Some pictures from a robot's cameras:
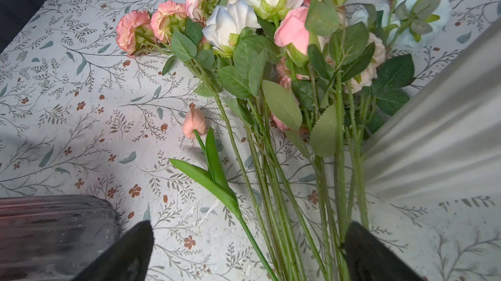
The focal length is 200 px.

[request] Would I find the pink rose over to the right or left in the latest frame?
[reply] Left.
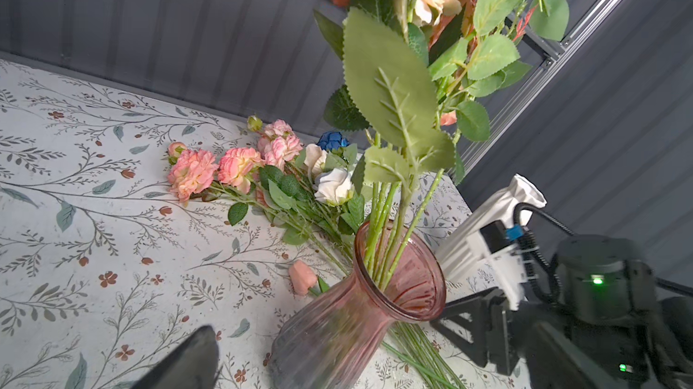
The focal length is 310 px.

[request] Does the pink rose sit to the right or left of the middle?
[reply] Left.
